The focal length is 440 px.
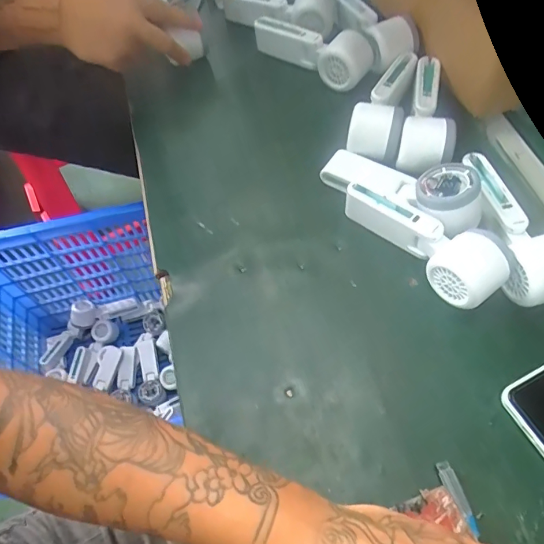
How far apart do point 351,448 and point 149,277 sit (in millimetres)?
883

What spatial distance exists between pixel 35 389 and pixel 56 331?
1014 mm

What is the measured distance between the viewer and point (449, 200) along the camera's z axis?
41.2cm

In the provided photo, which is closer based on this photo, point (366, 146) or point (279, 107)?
point (366, 146)

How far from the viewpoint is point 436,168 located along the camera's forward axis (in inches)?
17.25

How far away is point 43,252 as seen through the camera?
0.929 m

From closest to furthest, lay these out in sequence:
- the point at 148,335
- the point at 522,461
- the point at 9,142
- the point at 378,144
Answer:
1. the point at 522,461
2. the point at 378,144
3. the point at 9,142
4. the point at 148,335

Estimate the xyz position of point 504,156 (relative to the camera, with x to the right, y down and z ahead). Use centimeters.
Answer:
(25.7, -12.8, 48.3)

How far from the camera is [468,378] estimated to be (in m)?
0.378

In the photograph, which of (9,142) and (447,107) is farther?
(9,142)

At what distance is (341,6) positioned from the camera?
62.1 cm

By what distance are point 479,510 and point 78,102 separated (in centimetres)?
70.1

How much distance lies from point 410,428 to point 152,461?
0.211 meters

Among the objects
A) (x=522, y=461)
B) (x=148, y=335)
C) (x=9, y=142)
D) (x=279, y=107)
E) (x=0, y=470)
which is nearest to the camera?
(x=0, y=470)

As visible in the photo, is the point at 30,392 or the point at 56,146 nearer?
the point at 30,392

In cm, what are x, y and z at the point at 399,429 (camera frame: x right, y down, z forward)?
(10.6, 13.2, 36.4)

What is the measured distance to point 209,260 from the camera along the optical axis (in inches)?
17.58

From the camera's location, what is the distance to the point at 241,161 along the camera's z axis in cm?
61.3

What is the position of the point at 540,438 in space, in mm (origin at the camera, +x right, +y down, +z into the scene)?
(215, 133, 350)

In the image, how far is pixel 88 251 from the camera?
95.9cm

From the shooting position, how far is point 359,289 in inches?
16.92

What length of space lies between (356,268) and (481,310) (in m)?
0.122

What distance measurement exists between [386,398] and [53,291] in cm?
93.2
